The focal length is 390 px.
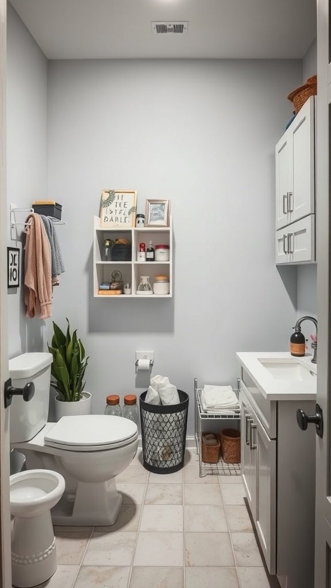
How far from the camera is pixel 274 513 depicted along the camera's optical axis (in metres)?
1.49

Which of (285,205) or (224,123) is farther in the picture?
(224,123)

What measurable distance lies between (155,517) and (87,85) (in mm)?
2771

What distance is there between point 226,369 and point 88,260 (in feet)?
4.13

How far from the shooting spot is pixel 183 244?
8.99 feet

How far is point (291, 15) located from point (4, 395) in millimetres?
2491

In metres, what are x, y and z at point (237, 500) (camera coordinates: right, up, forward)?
(0.41, -1.18, 2.22)

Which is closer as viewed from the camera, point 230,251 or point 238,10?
point 238,10

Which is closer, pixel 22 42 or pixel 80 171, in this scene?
pixel 22 42

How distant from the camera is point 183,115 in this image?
271 centimetres

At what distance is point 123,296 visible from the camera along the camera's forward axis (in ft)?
8.54

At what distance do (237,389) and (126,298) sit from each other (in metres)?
1.01

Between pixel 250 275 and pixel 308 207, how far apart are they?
0.90 metres

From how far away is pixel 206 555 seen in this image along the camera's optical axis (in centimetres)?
177

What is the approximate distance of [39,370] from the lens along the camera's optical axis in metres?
2.10

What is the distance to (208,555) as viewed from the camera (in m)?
1.77

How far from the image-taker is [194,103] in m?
2.71

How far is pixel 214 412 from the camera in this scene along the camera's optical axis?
2443 mm

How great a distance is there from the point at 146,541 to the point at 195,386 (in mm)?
1081

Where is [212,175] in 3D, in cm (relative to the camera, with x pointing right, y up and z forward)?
(33, 83, 272)

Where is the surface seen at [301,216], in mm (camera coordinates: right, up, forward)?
(706, 403, 2008)
